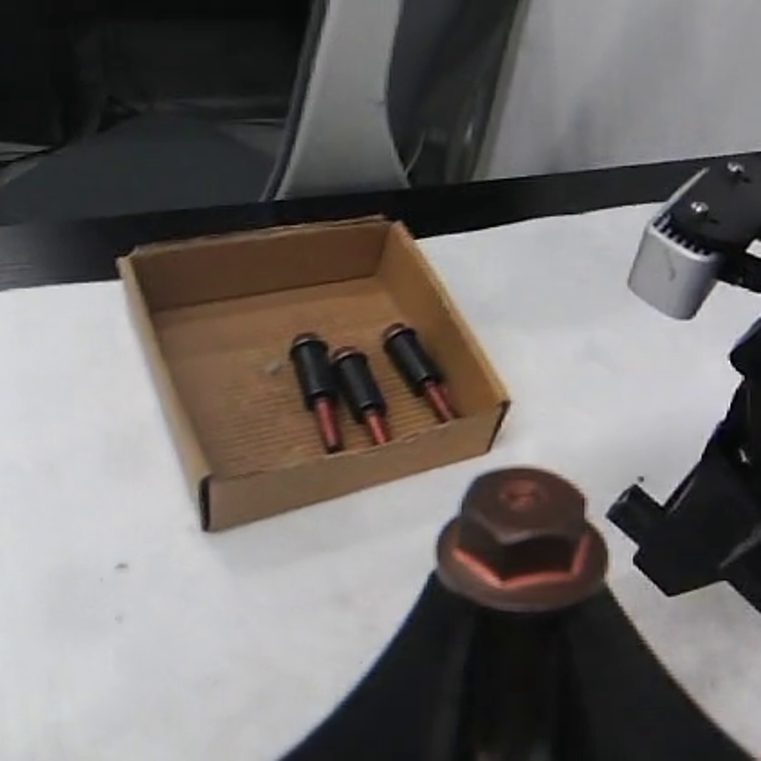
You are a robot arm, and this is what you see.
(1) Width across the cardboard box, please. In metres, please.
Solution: approximately 0.159 m
